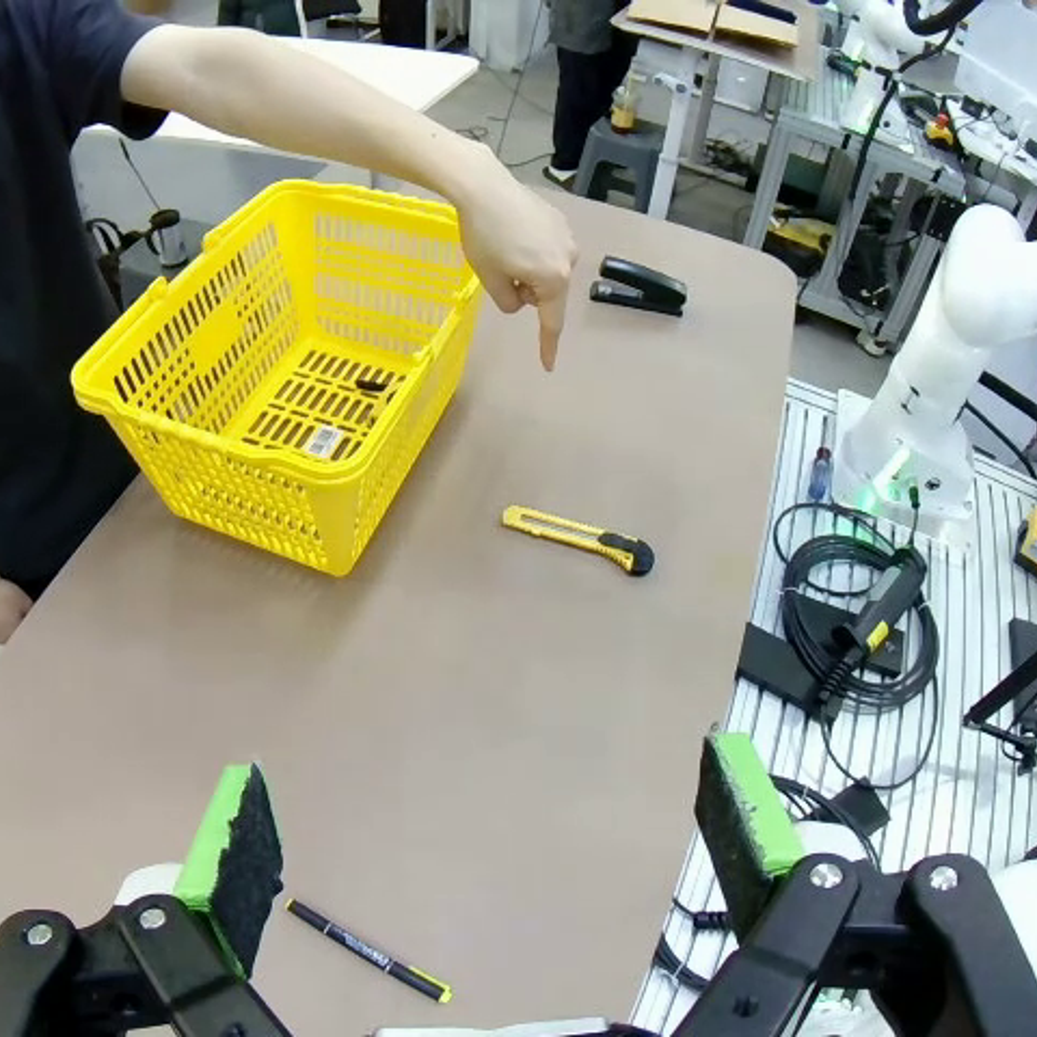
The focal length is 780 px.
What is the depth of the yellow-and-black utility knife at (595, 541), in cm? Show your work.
Actual span ~ 14.6 cm
Opposite edges: (506, 508), (653, 564)
Span in the image = sqrt((653 - 506)**2 + (564 - 508)**2) = 157 px
Depth = focal length * actual span / span in the image = 780 * 14.6 / 157 = 72.5 cm
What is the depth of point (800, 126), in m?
1.839
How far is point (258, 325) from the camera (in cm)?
76.9
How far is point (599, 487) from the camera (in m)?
0.753
